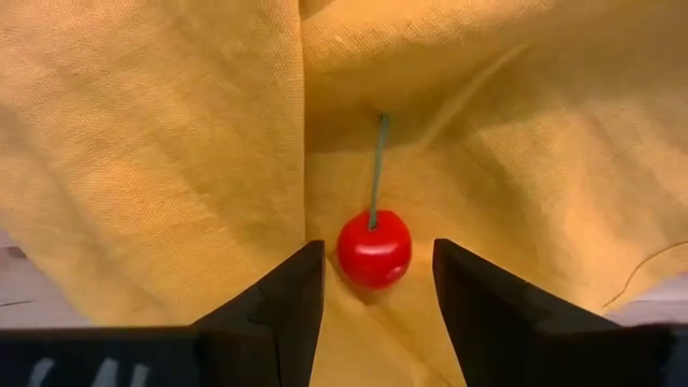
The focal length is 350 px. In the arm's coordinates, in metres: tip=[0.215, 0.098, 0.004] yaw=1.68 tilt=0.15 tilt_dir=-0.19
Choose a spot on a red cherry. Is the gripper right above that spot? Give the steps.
Red cherry: at (373, 251)
Where the gripper would land: (384, 253)
Gap right in the image: about -0.003 m
Gap up in the image: about 0.002 m
Image right, in the arm's axes = (cos(yaw), sin(yaw)) = (cos(1.68), sin(1.68)) = (-0.109, 0.994)
Image up, in the arm's axes = (-sin(yaw), cos(yaw)) = (-0.994, -0.109)
Move = gap right * image right + gap up * image up = -0.003 * (-0.109, 0.994) + 0.002 * (-0.994, -0.109) = (-0.002, -0.003) m
Target = tip + move = (0.215, 0.098) + (-0.002, -0.003) = (0.213, 0.095) m
Distance to move = sqrt((-0.002)^2 + (-0.003)^2) = 0.004 m
Lined up (within 0.02 m)? 0.004 < 0.02, so yes
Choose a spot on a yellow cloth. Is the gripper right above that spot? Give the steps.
Yellow cloth: at (191, 108)
Where the gripper would land: (384, 253)
Gap right in the image: about -0.048 m
Gap up in the image: about 0.048 m
Image right, in the arm's axes = (cos(yaw), sin(yaw)) = (cos(1.68), sin(1.68)) = (-0.109, 0.994)
Image up, in the arm's axes = (-sin(yaw), cos(yaw)) = (-0.994, -0.109)
Move = gap right * image right + gap up * image up = -0.048 * (-0.109, 0.994) + 0.048 * (-0.994, -0.109) = (-0.042, -0.053) m
Target = tip + move = (0.215, 0.098) + (-0.042, -0.053) = (0.173, 0.045) m
Distance to move = sqrt((-0.042)^2 + (-0.053)^2) = 0.068 m
Lined up (within 0.02 m)? 0.068 >= 0.02, so no
